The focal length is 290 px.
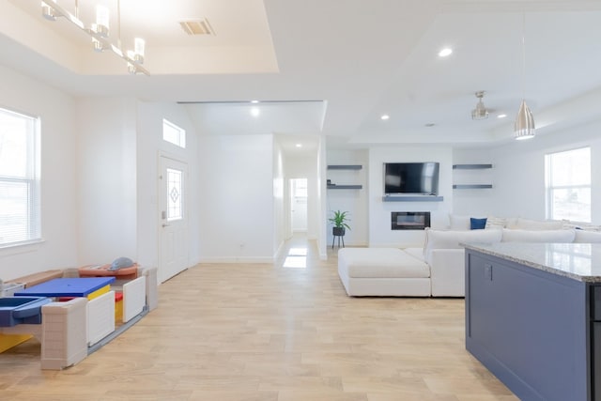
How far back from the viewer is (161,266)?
4.50 meters

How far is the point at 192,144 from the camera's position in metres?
5.73

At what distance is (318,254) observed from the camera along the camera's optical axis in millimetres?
6859

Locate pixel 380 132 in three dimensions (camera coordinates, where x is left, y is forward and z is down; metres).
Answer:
(-1.97, 7.21, -1.66)

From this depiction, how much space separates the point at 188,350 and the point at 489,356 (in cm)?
237

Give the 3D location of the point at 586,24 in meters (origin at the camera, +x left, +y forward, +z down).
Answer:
(-2.66, 2.74, -1.63)

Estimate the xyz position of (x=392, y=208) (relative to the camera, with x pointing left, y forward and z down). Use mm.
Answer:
(-2447, 7855, 201)

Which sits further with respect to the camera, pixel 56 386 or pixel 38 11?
pixel 38 11

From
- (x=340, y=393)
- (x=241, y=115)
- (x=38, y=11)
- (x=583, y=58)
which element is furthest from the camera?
(x=241, y=115)

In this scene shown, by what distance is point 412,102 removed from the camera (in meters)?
5.05

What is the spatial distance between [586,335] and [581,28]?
9.81 feet

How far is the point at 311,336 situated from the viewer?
275 cm

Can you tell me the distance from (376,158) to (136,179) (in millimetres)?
5841

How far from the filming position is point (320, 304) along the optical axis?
359cm

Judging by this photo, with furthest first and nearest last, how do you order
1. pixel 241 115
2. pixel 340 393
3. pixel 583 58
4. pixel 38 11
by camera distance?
pixel 241 115 → pixel 583 58 → pixel 38 11 → pixel 340 393

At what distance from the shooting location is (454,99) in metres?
4.87

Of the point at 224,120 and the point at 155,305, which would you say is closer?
the point at 155,305

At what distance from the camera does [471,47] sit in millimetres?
3127

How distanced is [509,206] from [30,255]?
9.22 m

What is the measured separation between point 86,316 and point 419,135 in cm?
715

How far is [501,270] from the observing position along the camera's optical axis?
2.00 m

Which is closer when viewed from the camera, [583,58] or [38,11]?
[38,11]

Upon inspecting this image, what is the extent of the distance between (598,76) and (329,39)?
414 centimetres
